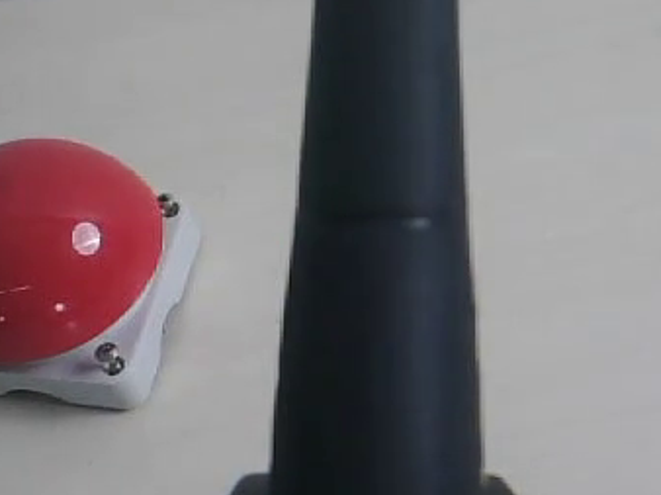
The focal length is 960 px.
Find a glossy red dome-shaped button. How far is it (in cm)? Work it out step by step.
Location: (38, 237)
Edge pixels: (35, 139), (35, 360)
Apparent span = 360 − 139 = 221 px
True span ≈ 7.8 cm
Depth = focal length × true span / apparent span = 960 × 7.8 / 221 = 33.9 cm
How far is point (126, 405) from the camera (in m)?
0.351
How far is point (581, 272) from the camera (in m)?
0.359
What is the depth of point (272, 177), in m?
0.410
